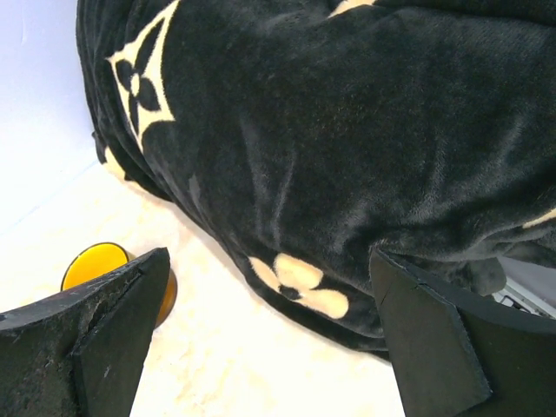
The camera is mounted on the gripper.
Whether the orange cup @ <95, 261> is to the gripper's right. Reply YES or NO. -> NO.
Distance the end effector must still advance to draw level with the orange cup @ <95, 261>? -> 134 millimetres.
